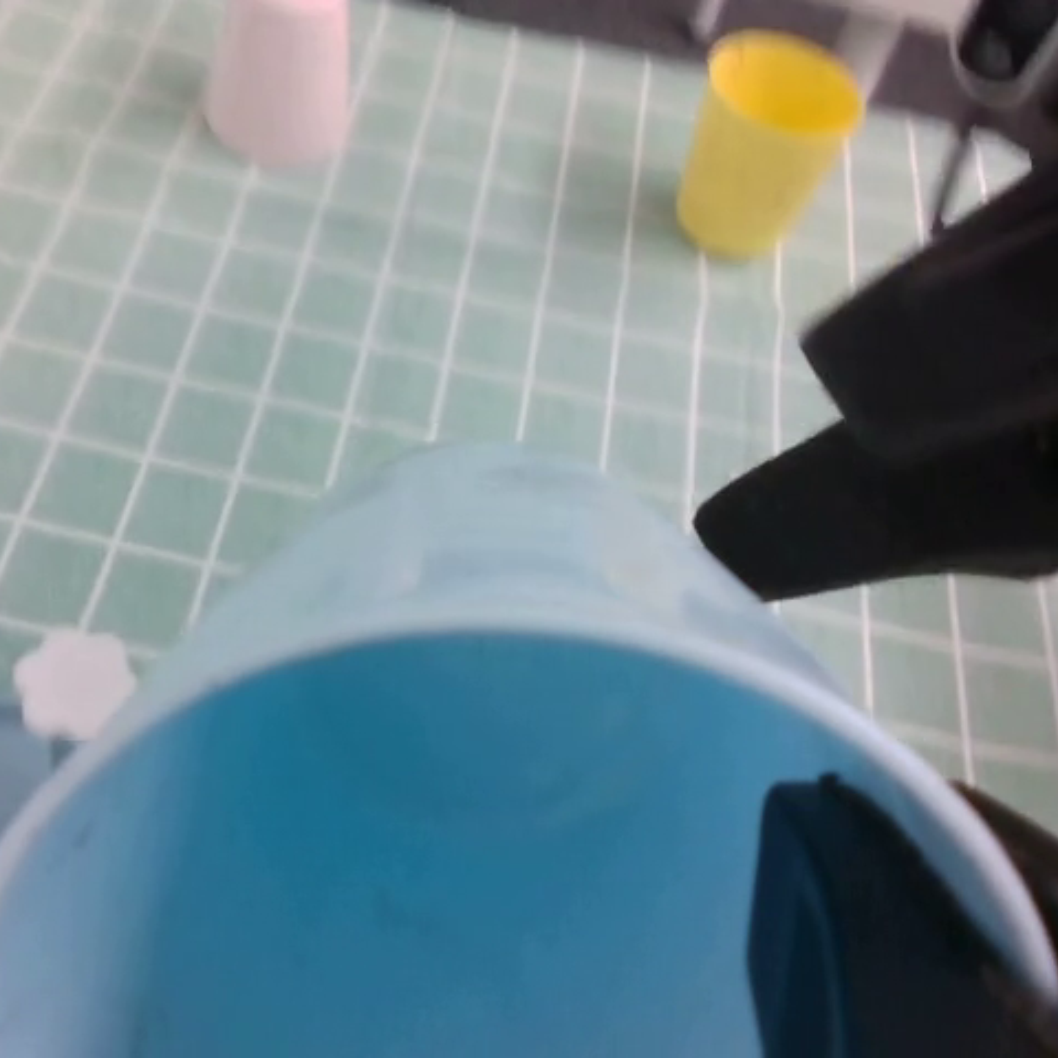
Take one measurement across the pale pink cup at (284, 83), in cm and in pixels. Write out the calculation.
True size: about 7.4 cm
Endpoints: (206, 83), (347, 83)
Size in the image = 347 - 206 = 141 px
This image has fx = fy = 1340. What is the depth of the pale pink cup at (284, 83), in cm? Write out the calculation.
Depth = focal length * true size / size in the image = 1340 * 7.4 / 141 = 70.3 cm
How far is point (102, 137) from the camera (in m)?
0.70
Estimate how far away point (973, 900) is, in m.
0.09
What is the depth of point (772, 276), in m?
0.71
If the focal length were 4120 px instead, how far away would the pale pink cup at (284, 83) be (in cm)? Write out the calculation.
Depth = focal length * true size / size in the image = 4120 * 7.4 / 141 = 216.2 cm
